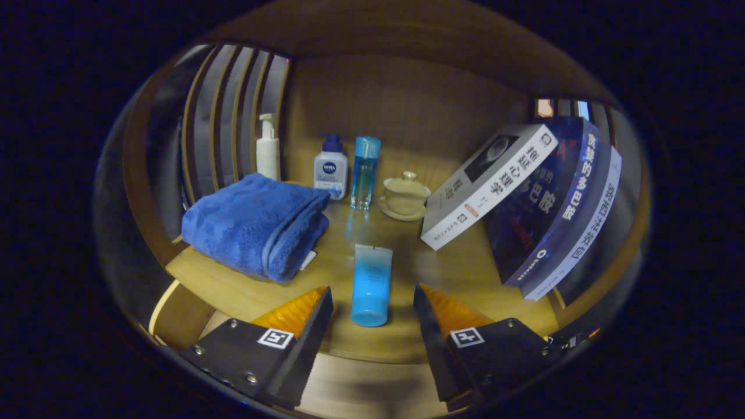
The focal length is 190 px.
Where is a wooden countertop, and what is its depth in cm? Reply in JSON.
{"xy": [454, 273], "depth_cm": 22.5}
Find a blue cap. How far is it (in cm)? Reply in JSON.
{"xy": [332, 144], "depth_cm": 29.6}
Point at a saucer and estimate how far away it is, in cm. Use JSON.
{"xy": [405, 218], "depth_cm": 30.9}
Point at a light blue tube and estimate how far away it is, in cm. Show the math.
Pixel: (371, 285)
Opposite edges: (352, 284), (389, 287)
Size in pixels = √((389 - 352)² + (287 - 284)²) = 37 px
Physical size ≈ 3.3 cm
Distance = focal length × physical size / size in pixels = 190 × 3.3 / 37 = 16.9 cm
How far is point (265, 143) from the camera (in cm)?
27.1
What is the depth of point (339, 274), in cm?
20.0
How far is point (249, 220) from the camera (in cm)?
16.4
